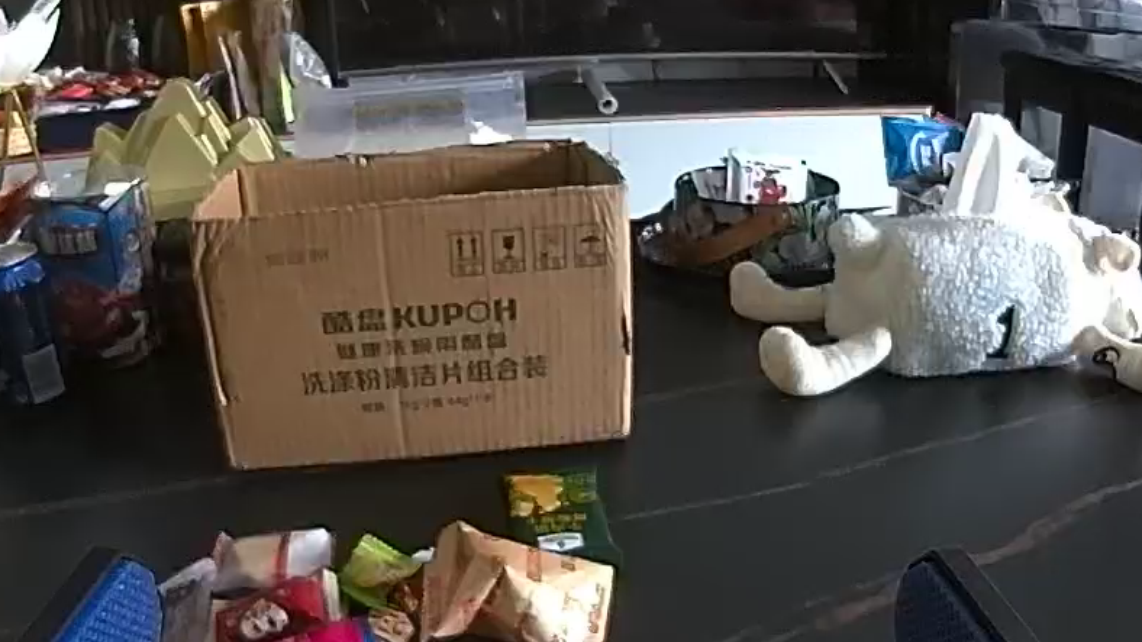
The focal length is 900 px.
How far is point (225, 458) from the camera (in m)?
0.512
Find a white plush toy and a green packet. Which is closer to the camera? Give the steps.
White plush toy: pixel (1041, 286), depth ≈ 53.8 cm
Green packet: pixel (558, 507), depth ≈ 43.9 cm
Compare the depths: 43.9 < 53.8
Answer: green packet
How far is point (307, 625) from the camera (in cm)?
34.9
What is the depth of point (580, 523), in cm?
42.3
